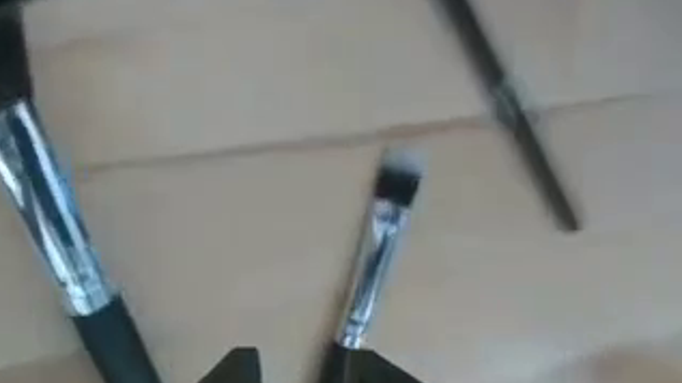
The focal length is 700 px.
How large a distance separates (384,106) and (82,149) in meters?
0.078

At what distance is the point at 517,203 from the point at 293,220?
77mm

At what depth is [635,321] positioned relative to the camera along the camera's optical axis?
0.268 metres

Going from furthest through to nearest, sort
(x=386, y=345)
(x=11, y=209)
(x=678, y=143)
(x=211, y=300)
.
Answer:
(x=678, y=143) → (x=386, y=345) → (x=211, y=300) → (x=11, y=209)

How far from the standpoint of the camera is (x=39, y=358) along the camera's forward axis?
0.491ft

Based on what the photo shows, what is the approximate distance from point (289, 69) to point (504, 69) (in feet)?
0.219

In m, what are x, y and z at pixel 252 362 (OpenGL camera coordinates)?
(-0.013, -0.025, -0.098)

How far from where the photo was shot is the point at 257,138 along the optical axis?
167 mm

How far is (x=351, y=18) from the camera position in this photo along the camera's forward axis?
0.174 m

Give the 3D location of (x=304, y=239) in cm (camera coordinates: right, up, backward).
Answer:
(-1.0, -1.3, -18.1)

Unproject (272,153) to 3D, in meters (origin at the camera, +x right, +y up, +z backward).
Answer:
(-0.017, 0.009, -0.171)

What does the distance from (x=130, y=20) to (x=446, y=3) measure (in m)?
0.083

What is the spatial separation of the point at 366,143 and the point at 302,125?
20 millimetres

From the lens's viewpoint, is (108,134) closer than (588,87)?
Yes

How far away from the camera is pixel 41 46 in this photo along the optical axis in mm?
137

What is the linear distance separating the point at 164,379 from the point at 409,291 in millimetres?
76

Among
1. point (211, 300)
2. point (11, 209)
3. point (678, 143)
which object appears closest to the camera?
point (11, 209)

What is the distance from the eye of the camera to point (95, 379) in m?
0.159

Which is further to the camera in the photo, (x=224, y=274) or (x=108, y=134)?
(x=224, y=274)

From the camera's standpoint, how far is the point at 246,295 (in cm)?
17.6

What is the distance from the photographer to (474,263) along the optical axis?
217mm

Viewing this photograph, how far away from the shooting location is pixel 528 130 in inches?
8.42
